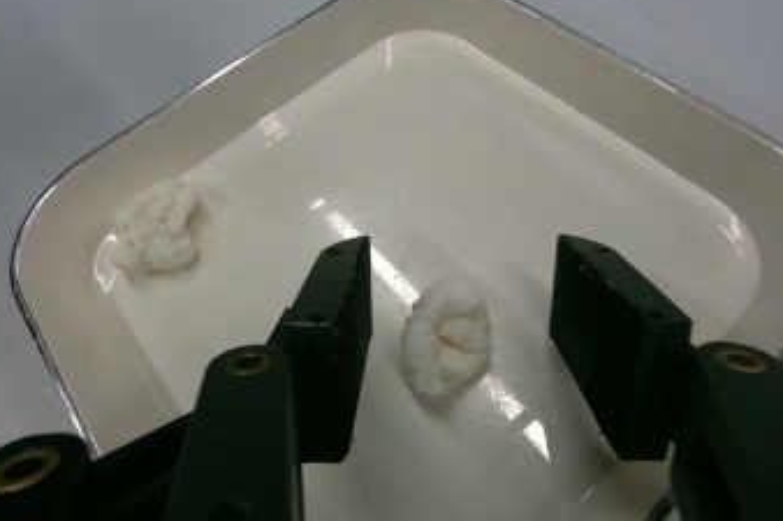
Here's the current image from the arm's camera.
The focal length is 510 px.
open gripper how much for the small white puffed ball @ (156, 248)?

0.018 meters

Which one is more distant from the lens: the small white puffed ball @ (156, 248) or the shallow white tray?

the shallow white tray

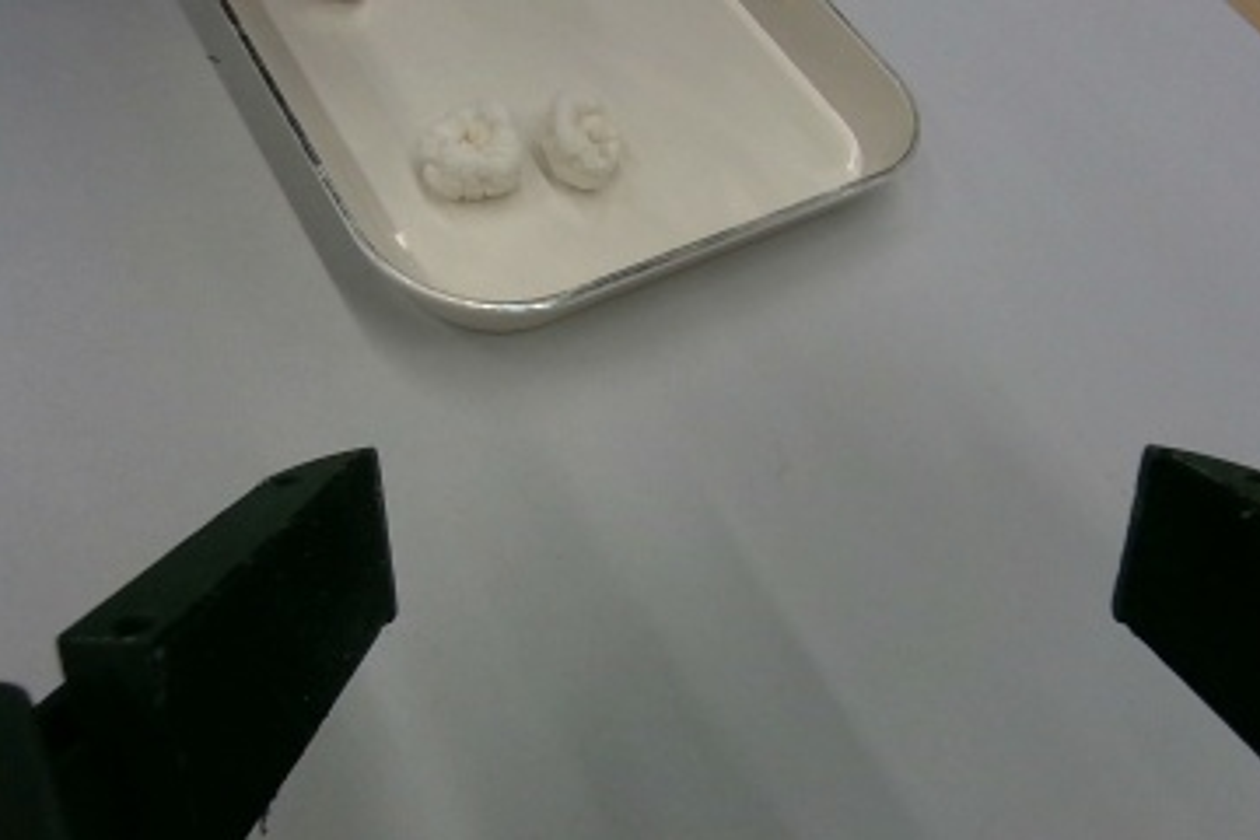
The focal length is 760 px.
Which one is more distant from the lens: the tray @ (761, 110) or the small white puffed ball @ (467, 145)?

the tray

